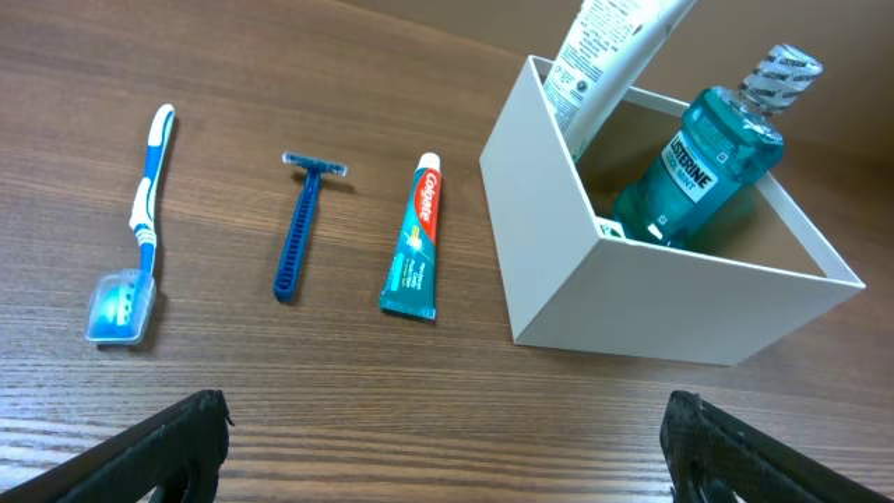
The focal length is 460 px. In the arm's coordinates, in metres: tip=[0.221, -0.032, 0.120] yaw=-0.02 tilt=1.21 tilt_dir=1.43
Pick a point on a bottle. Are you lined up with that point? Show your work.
Bottle: at (724, 148)
Going straight down, the gripper lands: below the image
Gap right in the image: about 0.205 m
Gap up in the image: about 0.221 m
Image right, in the arm's axes = (cos(yaw), sin(yaw)) = (cos(-0.02), sin(-0.02)) = (1.000, -0.020)
Image up, in the arm's axes = (-sin(yaw), cos(yaw)) = (0.020, 1.000)
Move = gap right * image right + gap up * image up = 0.205 * (1.000, -0.020) + 0.221 * (0.020, 1.000) = (0.209, 0.217) m
Target = tip + move = (0.221, -0.032) + (0.209, 0.217) = (0.430, 0.185) m
Distance to move = sqrt(0.209^2 + 0.217^2) = 0.301 m
Lined up (within 0.02 m)? 0.301 >= 0.02, so no
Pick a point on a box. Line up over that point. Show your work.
Box: at (609, 294)
Going straight down, the gripper lands: below the image
Gap right in the image: about 0.118 m
Gap up in the image: about 0.112 m
Image right, in the arm's axes = (cos(yaw), sin(yaw)) = (cos(-0.02), sin(-0.02)) = (1.000, -0.020)
Image up, in the arm's axes = (-sin(yaw), cos(yaw)) = (0.020, 1.000)
Move = gap right * image right + gap up * image up = 0.118 * (1.000, -0.020) + 0.112 * (0.020, 1.000) = (0.120, 0.110) m
Target = tip + move = (0.221, -0.032) + (0.120, 0.110) = (0.341, 0.078) m
Distance to move = sqrt(0.120^2 + 0.110^2) = 0.163 m
Already lined up (within 0.02 m)? 0.163 >= 0.02, so no
